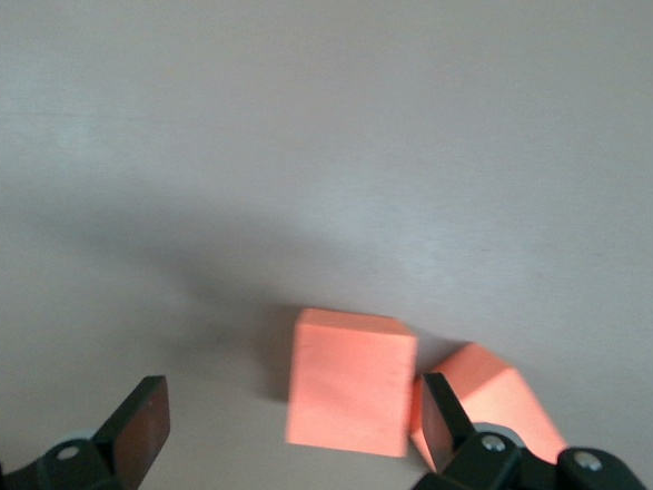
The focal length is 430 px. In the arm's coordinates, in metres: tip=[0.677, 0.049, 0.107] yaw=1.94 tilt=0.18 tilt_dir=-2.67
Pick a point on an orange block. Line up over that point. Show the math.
Orange block: at (349, 380)
Spot straight below the gripper: (304, 346)
Error right in the image ≈ 0.022 m
Error up in the image ≈ -0.017 m
Image right, in the arm's axes = (cos(yaw), sin(yaw)) = (cos(1.94), sin(1.94)) = (-0.361, 0.933)
Image up, in the arm's axes = (-sin(yaw), cos(yaw)) = (-0.933, -0.361)
Move = error right × image right + error up × image up = 0.022 × (-0.361, 0.933) + (-0.017) × (-0.933, -0.361) = (0.008, 0.027) m
New position = tip + move = (0.677, 0.049) + (0.008, 0.027) = (0.685, 0.076) m
Distance to move = √(0.008² + 0.027²) = 0.028 m
Already lined up (within 0.02 m)? 0.028 ≥ 0.02, so no
